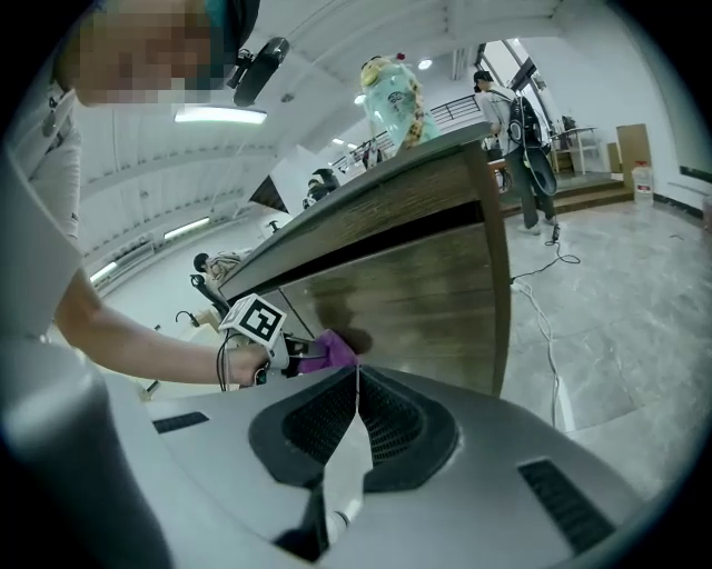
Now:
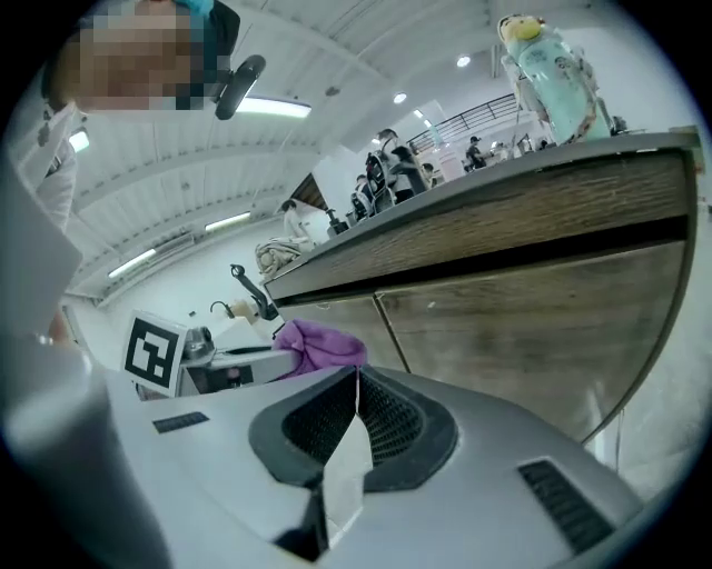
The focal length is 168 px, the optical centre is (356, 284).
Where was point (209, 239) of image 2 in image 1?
[169, 248]
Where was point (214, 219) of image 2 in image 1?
[173, 226]
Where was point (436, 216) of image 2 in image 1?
[287, 241]
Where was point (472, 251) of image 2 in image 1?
[307, 259]
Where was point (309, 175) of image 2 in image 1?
[268, 177]
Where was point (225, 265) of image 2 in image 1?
[185, 274]
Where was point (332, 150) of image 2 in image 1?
[288, 153]
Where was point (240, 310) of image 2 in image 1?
[205, 319]
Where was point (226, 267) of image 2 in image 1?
[186, 277]
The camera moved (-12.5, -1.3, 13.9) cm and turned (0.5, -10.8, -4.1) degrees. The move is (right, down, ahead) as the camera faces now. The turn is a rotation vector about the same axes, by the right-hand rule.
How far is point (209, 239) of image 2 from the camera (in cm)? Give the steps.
In image 1: (169, 248)
Lens distortion: too large to triangulate
Depth by eye: about 365.7 cm
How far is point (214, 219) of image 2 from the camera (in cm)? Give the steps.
In image 1: (173, 226)
Lens distortion: too large to triangulate
Depth by eye: about 305.7 cm
